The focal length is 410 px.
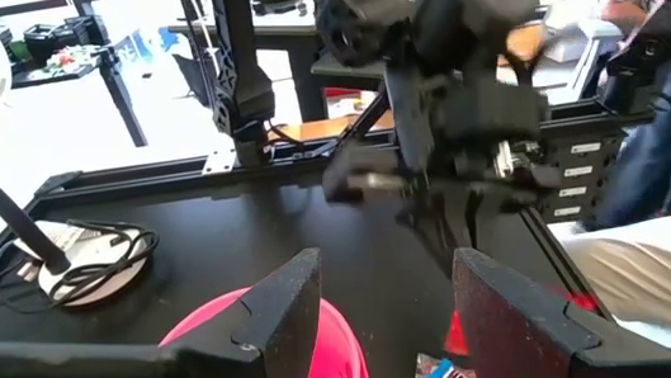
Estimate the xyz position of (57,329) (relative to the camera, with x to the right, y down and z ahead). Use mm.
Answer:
(-318, 160, 462)

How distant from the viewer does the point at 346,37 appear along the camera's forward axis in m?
0.339

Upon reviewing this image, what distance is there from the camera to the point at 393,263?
480 mm

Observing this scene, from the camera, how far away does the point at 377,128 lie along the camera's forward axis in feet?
2.339

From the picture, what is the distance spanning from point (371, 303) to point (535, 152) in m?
0.407

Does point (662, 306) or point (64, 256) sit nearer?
point (64, 256)

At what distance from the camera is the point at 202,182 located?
0.665 meters

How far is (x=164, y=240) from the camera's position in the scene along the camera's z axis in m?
0.569

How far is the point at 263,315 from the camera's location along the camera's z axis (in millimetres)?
68

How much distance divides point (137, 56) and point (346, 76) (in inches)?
76.98

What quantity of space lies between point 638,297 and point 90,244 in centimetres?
83.3

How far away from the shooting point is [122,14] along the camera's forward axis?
3.092 m

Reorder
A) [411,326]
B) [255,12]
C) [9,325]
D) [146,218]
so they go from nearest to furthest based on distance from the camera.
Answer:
[411,326] → [9,325] → [146,218] → [255,12]

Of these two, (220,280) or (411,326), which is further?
(220,280)

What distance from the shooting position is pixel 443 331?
398 mm

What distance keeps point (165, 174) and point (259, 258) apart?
0.294 meters

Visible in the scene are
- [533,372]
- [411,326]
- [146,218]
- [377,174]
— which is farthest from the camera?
[146,218]

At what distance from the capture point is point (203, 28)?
0.988 metres

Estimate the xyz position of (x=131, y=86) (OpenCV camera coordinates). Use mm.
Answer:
(-1122, -561, 2257)

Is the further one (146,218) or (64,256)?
(146,218)

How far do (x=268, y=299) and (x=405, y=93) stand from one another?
10.20 inches

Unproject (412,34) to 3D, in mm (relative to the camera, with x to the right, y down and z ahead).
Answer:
(59, -117, 314)

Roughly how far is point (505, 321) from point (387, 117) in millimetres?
705
